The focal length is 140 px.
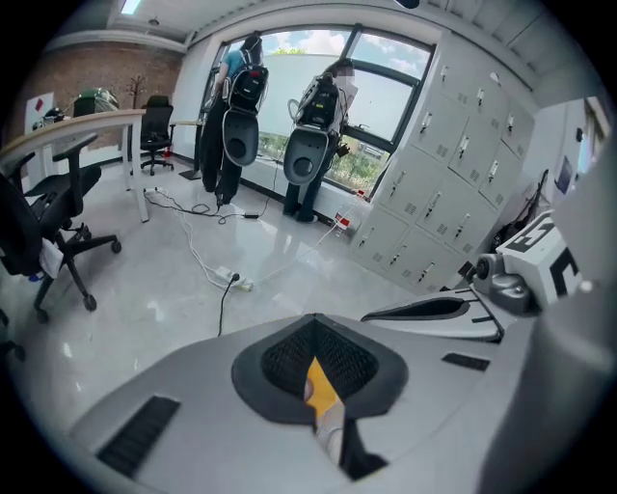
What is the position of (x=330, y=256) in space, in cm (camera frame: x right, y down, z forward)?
(15.6, 8.8, 113.8)

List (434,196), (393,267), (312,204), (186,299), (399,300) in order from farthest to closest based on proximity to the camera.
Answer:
(312,204)
(393,267)
(399,300)
(434,196)
(186,299)

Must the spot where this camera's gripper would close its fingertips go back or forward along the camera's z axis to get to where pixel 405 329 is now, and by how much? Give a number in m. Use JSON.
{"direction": "back", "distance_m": 0.026}

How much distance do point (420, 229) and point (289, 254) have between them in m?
0.948

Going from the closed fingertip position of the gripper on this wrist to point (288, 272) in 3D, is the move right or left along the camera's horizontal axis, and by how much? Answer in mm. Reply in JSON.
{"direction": "left", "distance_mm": 138}

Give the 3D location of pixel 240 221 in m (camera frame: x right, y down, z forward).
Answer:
(-0.567, -0.192, 1.108)

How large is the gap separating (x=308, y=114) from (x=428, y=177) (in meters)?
0.977

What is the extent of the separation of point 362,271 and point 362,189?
3.435ft

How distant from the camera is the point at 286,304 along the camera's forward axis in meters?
0.683

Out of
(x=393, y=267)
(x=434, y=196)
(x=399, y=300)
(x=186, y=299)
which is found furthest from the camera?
(x=393, y=267)

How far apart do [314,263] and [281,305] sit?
411 mm

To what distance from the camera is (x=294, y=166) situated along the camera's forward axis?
1071 millimetres

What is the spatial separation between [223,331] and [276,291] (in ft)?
1.030

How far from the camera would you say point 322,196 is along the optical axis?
1.479 metres

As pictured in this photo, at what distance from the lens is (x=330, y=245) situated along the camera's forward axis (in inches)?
50.08

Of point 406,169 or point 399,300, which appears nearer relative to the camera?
point 406,169

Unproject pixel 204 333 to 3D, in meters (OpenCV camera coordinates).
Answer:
(-0.407, 0.342, 0.438)

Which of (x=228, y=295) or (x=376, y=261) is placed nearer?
(x=228, y=295)

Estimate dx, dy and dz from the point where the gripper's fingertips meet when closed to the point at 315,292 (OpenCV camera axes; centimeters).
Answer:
(2.2, 21.8, 69.1)

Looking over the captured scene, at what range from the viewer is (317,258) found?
1.064 m

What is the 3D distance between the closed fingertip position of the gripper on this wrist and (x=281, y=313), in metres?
0.606

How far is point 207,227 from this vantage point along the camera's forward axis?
3.008 ft

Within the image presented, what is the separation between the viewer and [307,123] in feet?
3.053

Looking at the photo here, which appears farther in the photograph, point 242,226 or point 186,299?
point 242,226

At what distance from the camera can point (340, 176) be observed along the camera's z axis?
1.655 meters

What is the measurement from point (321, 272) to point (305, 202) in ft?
2.453

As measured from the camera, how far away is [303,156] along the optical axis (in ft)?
3.462
